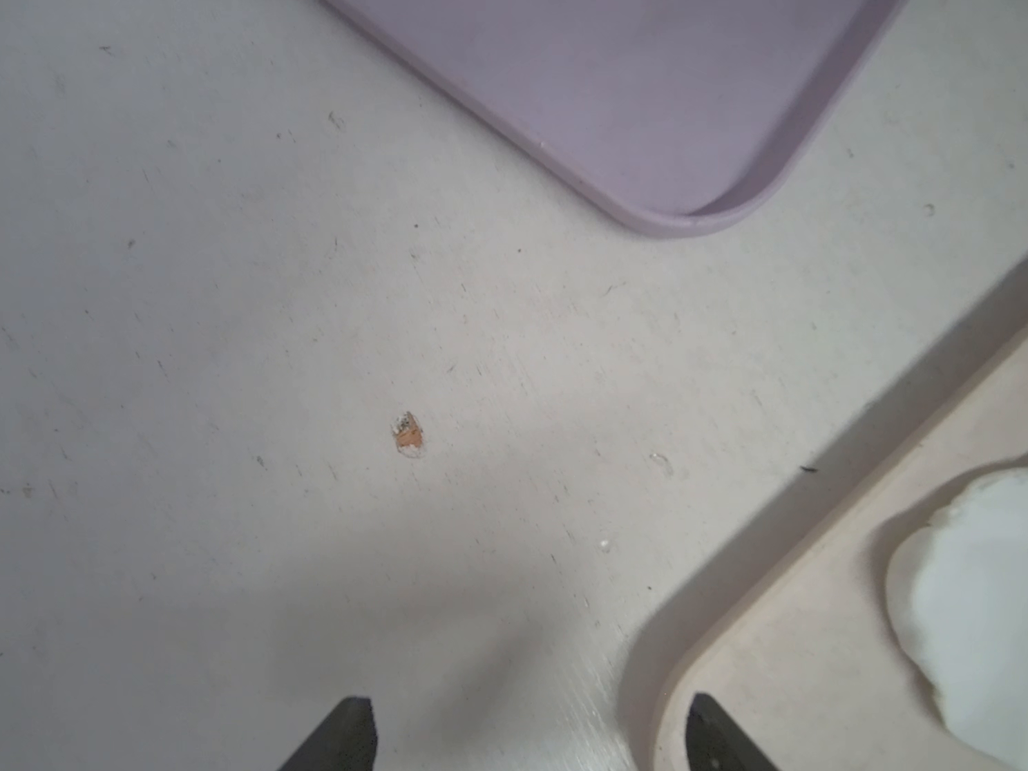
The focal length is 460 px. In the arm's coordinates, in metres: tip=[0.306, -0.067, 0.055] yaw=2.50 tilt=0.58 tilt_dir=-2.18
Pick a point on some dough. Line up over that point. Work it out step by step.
Dough: at (1006, 595)
Where the gripper would land: (481, 629)
Error right in the picture: about 0.146 m
Error up in the picture: about 0.010 m
Picture right, in the arm's axes = (cos(yaw), sin(yaw)) = (cos(2.50), sin(2.50)) = (-0.801, 0.598)
Picture up, in the arm's axes = (-sin(yaw), cos(yaw)) = (-0.598, -0.801)
Move = error right * picture right + error up * picture up = 0.146 * (-0.801, 0.598) + 0.010 * (-0.598, -0.801) = (-0.123, 0.079) m
Goal = tip + move = (0.306, -0.067) + (-0.123, 0.079) = (0.183, 0.012) m
Distance to move = sqrt((-0.123)^2 + 0.079^2) = 0.146 m
Already lined up (within 0.02 m)? 0.146 >= 0.02, so no
